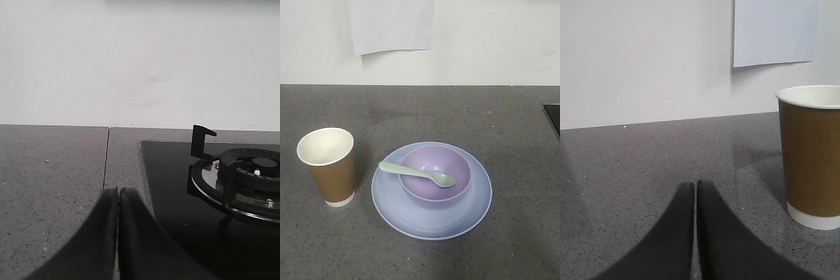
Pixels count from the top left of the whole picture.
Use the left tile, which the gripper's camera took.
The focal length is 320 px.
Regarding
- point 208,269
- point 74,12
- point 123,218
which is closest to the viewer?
point 123,218

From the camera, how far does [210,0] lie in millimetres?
629

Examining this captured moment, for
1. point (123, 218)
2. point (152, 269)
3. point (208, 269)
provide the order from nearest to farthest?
point (152, 269) < point (123, 218) < point (208, 269)

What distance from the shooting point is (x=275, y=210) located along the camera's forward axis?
0.365 metres

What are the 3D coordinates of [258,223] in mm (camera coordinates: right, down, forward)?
(125, 88, 353)

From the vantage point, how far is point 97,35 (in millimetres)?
628

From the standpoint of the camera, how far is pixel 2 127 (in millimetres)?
644

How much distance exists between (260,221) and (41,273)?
1.084 feet

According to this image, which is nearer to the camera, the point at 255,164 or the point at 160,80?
the point at 255,164

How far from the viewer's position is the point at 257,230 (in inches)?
13.32

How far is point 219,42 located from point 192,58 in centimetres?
6.2

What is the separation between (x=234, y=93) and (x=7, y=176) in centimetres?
48.7

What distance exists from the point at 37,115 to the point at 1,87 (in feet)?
0.296

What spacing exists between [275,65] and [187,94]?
18.9cm

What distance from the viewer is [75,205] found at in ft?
1.188

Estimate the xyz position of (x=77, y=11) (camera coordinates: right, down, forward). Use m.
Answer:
(-0.121, -0.249, 0.610)

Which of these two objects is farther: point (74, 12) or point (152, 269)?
point (74, 12)

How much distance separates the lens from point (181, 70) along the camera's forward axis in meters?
0.667

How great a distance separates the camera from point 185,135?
2.140ft

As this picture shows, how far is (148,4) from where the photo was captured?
620 mm

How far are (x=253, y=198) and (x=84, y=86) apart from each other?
40.6 centimetres

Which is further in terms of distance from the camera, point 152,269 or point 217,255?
point 217,255

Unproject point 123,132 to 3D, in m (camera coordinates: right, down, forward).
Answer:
(-0.034, -0.015, 0.651)
